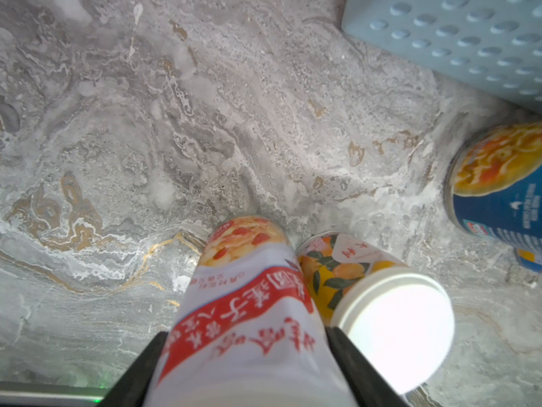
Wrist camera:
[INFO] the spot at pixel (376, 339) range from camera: 10.5 cm
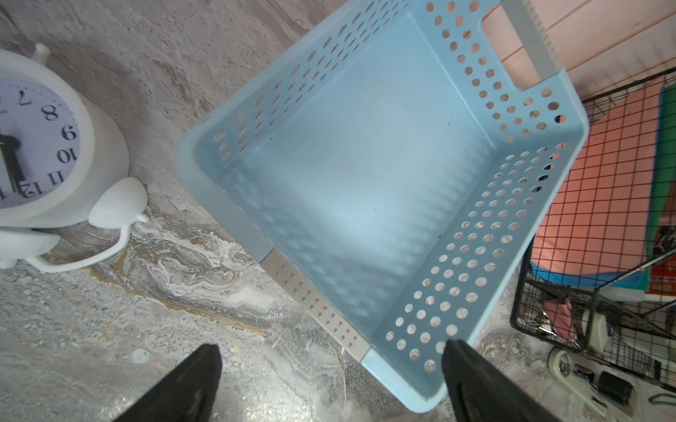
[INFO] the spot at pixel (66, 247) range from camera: 15.7 cm
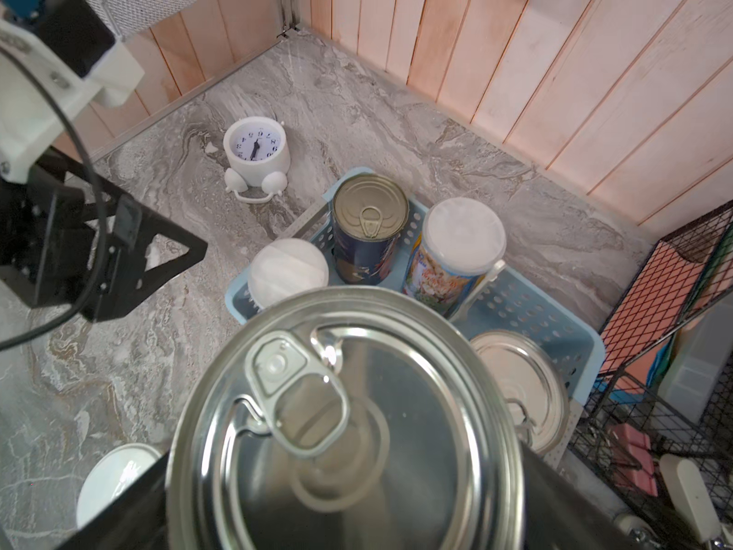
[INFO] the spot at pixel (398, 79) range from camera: 56.9 cm
